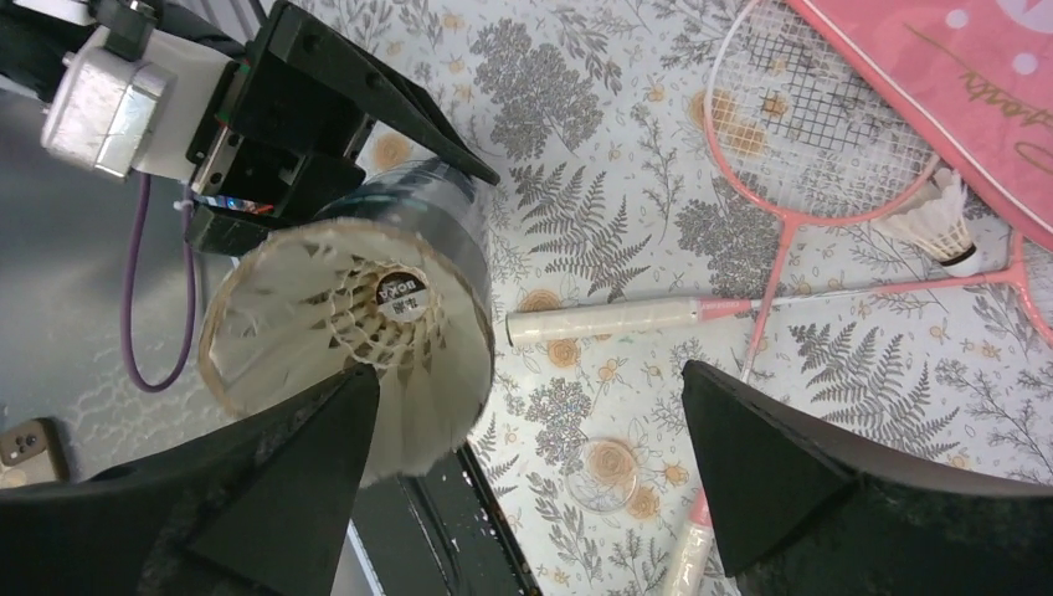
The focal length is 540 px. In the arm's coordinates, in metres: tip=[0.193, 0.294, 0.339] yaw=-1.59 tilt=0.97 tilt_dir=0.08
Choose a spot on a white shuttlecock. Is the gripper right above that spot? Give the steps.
White shuttlecock: pixel (926, 222)
Going straight down, the gripper lands at: (589, 358)
Offset right in the image: about 0.263 m
Offset up in the image: about 0.102 m
Image right, in the arm's axes = (cos(yaw), sin(yaw)) = (cos(-1.59), sin(-1.59)) = (-0.019, -1.000)
Image up, in the arm's axes = (-sin(yaw), cos(yaw)) = (1.000, -0.019)
Move = offset right * image right + offset up * image up = 0.263 * (-0.019, -1.000) + 0.102 * (1.000, -0.019) = (0.097, -0.265) m
New position = tip + move = (0.193, 0.294) + (0.097, -0.265) = (0.290, 0.029) m
Length of the move = sqrt(0.097^2 + (-0.265)^2) = 0.282 m
Lined up (within 0.02 m)? 0.282 >= 0.02, so no
